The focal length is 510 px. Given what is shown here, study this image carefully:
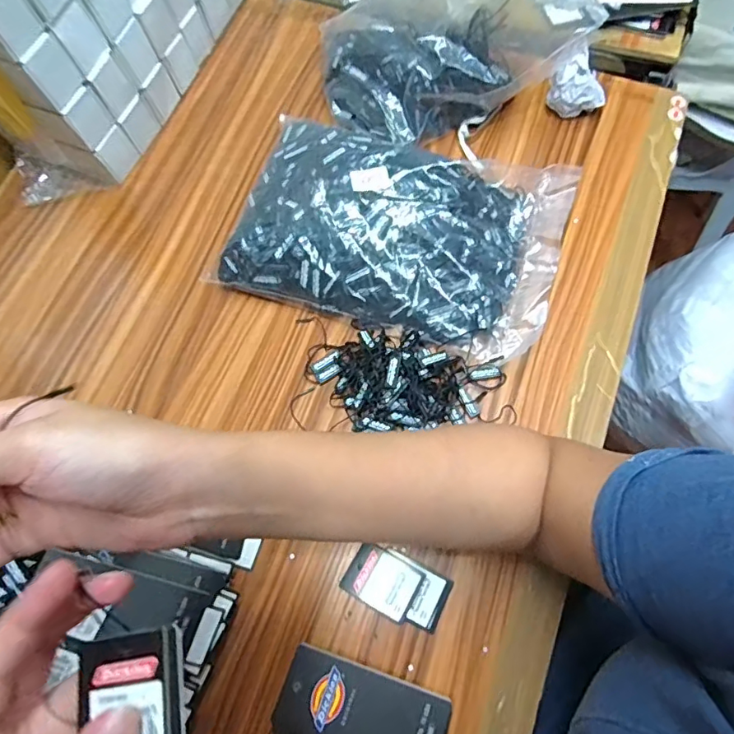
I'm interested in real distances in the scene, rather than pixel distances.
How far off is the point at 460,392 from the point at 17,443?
29.6 centimetres

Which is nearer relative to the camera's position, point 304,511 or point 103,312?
point 304,511

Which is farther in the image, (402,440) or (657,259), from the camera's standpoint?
(657,259)

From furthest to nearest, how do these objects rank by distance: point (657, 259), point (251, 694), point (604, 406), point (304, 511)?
1. point (657, 259)
2. point (604, 406)
3. point (251, 694)
4. point (304, 511)

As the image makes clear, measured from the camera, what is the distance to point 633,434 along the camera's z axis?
39.24 inches

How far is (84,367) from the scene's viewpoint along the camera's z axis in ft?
1.48

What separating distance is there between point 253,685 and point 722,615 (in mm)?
305

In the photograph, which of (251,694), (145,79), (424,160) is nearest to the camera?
(251,694)

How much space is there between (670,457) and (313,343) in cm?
28.8

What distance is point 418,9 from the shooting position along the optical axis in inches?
19.13

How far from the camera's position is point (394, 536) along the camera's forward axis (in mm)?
274

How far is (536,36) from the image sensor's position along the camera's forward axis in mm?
532

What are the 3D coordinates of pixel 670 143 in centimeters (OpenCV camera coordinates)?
(29.6, -21.7, 47.6)

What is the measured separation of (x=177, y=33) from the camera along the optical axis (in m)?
0.52

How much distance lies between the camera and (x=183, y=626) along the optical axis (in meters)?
0.35

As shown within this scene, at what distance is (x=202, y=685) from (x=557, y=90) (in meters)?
0.58

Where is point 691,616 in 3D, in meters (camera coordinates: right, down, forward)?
(0.129, 0.100, 0.189)

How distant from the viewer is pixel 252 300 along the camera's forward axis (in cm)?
46.6

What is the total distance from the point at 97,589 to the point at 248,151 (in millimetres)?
452

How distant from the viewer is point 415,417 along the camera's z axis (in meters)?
0.40

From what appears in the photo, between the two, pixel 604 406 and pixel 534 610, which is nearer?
pixel 534 610

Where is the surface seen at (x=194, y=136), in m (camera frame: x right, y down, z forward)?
(-0.174, -0.235, 0.543)

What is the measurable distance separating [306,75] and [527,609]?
0.56 metres
